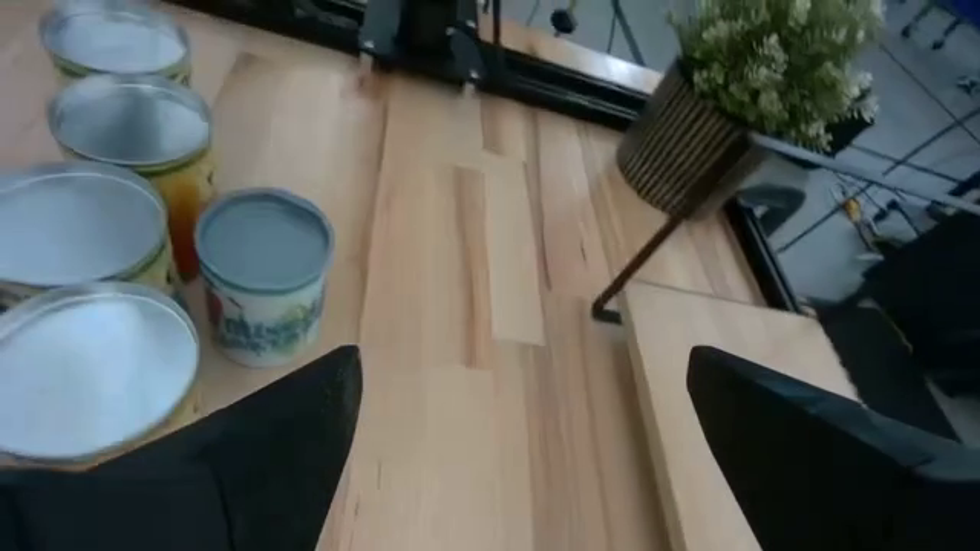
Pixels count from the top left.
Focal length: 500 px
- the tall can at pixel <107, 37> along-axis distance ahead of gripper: 8.0in
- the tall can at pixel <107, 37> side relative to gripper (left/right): Left
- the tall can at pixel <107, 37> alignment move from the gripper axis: Left by 8.7in, then up by 3.3in
